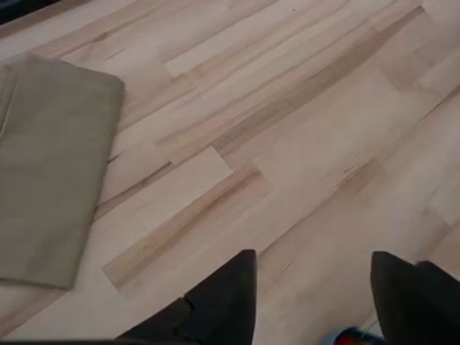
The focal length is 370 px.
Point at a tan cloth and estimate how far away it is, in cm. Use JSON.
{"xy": [14, 243], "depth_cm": 35.0}
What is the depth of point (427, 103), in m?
0.536
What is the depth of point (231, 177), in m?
0.433
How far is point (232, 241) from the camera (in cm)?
41.3
